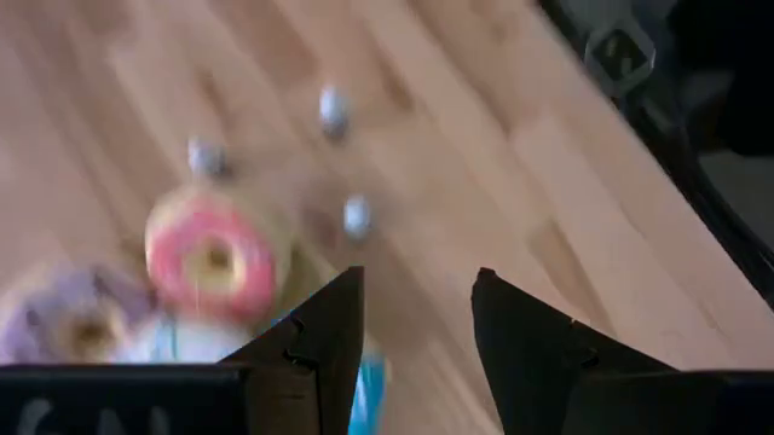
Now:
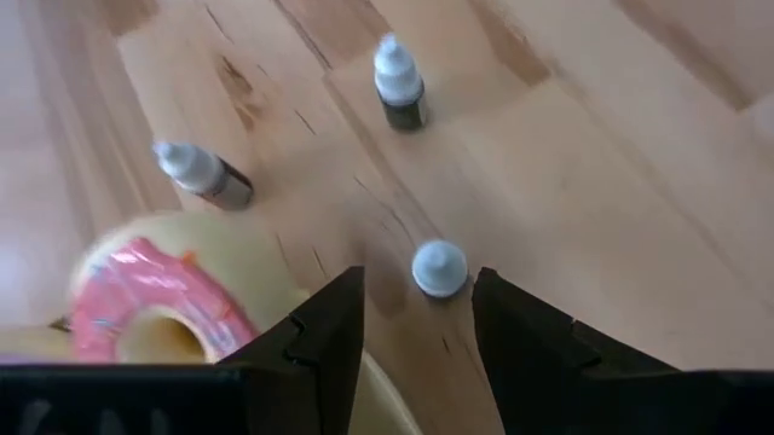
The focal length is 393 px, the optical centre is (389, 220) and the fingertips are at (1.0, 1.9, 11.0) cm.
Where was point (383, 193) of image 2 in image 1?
[321, 178]
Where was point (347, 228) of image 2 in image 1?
[300, 197]
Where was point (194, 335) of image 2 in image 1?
[229, 259]
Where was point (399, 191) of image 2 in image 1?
[331, 176]
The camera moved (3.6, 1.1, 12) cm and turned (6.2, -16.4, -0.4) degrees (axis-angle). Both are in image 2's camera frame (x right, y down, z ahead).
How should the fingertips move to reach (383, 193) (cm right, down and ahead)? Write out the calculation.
In image 1: (321, 178)
Lens distortion: small
With the camera's turn undone = (321, 178) rotated by (-6.2, 16.4, 0.4) degrees = (435, 221)
Disparity in x = 435 − 383 = 52 px
Pixels from centre = 435 − 389 = 46 px
Depth = (focal length × move right − pixels from centre × move ahead) / disparity = (393 × 3.6 − 46 × 12) / 52 = (1414.8 − 552) / 52 = 862.8 / 52 = 16.6 cm
Right of the camera = (x − centre x) × depth / focal length = (383 − 389) × 16.6 / 393 = -0.3 cm
Down from the camera = (y − centre y) × depth / focal length = (193 − 220) × 16.6 / 393 = -1.1 cm
From the fingertips = (right, down, depth) − fingertips = (-0.3, -1.1, 16.6) − (1.0, 1.9, 11.0) = (-1.3, -3.0, 5.6) cm
Would the fingertips close on that exact spot? no
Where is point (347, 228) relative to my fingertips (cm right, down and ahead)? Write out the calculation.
In image 1: (300, 197)
Lens distortion: small
With the camera's turn undone = (300, 197) rotated by (-6.2, 16.4, 0.4) degrees = (414, 240)
Disparity in x = 414 − 347 = 67 px
Pixels from centre = 414 − 389 = 25 px
Depth = (focal length × move right − pixels from centre × move ahead) / disparity = (393 × 3.6 − 25 × 12) / 67 = (1414.8 − 300) / 67 = 1114.8 / 67 = 16.6 cm
Right of the camera = (x − centre x) × depth / focal length = (347 − 389) × 16.6 / 393 = -1.8 cm
Down from the camera = (y − centre y) × depth / focal length = (228 − 220) × 16.6 / 393 = 0.3 cm
From the fingertips = (right, down, depth) − fingertips = (-1.8, 0.3, 16.6) − (1.0, 1.9, 11.0) = (-2.8, -1.6, 5.6) cm
Would the fingertips close on that exact spot? no
